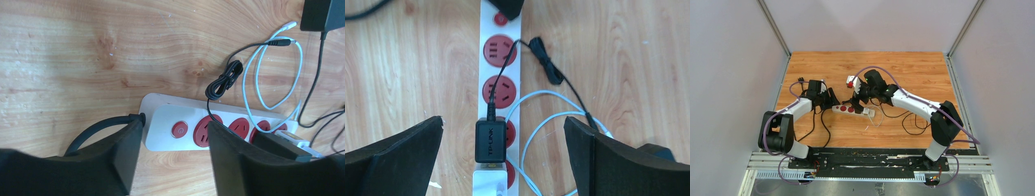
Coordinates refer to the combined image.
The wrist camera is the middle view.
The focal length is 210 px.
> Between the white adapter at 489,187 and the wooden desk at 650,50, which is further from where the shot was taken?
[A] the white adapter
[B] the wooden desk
B
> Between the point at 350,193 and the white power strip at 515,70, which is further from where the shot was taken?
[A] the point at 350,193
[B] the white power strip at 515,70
B
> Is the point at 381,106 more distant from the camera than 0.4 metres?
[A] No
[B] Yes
A
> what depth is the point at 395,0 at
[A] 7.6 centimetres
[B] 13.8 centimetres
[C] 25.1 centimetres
C
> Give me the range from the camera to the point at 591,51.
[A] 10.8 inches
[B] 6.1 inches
A
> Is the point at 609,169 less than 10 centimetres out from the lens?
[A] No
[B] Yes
B
